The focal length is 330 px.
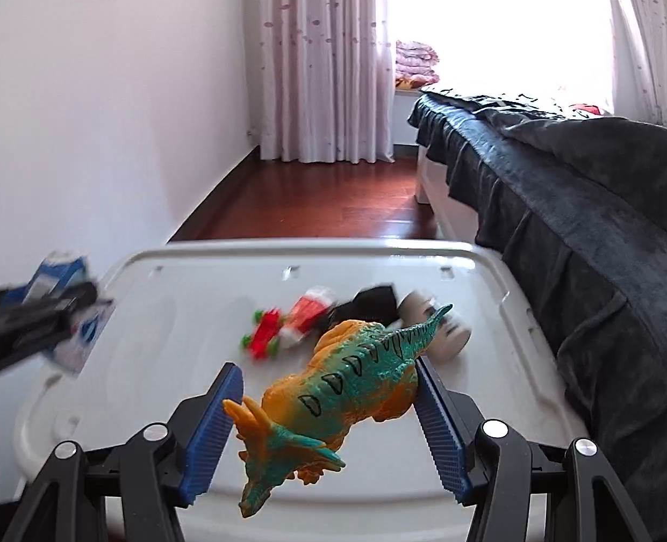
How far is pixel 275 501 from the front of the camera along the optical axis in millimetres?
219

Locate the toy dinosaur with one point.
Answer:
(345, 390)

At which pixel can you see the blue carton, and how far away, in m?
[65,282], 0.167 m

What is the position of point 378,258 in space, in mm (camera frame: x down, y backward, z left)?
(-19, -494, -67)

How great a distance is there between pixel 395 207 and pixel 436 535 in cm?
139.1

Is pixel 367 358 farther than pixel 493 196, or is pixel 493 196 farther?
pixel 493 196

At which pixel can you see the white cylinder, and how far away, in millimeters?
[452,337], 314 millimeters

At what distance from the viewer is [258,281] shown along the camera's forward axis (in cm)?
45.6

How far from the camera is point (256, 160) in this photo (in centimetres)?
195.7

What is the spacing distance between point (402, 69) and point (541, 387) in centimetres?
201.0

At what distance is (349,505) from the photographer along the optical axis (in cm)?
21.7

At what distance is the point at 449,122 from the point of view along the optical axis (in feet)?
2.67

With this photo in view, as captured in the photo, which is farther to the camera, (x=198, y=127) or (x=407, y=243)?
(x=198, y=127)

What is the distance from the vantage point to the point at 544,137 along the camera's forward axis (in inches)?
17.78

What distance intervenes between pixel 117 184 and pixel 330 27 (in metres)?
1.43

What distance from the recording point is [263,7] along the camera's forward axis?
140.4cm

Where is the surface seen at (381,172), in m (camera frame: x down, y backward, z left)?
(-0.569, -1.832, -0.279)

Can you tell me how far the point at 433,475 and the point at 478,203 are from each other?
539 mm

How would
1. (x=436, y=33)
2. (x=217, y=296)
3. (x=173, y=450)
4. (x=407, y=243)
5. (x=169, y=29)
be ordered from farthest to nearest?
(x=436, y=33), (x=169, y=29), (x=407, y=243), (x=217, y=296), (x=173, y=450)

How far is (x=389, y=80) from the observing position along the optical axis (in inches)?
65.58
